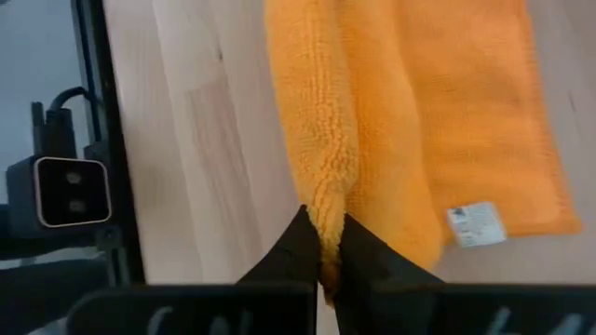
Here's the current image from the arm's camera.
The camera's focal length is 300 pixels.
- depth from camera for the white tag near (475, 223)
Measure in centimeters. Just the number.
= 15.7
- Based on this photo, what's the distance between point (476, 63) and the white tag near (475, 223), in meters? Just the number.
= 0.086
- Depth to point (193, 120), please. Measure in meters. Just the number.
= 0.219
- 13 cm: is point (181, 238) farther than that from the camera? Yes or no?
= Yes
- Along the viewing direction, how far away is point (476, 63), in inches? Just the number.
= 6.4
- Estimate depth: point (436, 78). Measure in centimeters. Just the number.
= 16.6
